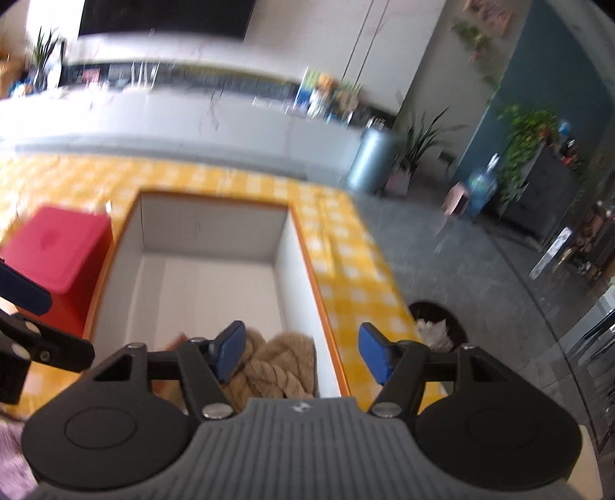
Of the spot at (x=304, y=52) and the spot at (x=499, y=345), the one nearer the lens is the spot at (x=499, y=345).
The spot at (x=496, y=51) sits 1.43 m from the camera.
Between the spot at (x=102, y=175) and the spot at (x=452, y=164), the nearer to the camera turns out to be the spot at (x=102, y=175).
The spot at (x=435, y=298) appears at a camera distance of 1.22 m.
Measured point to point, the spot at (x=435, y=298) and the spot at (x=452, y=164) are 1.54 m apart.
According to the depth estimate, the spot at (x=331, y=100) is 1.66 m from the camera.
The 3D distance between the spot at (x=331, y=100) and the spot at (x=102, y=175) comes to 1.57 m.
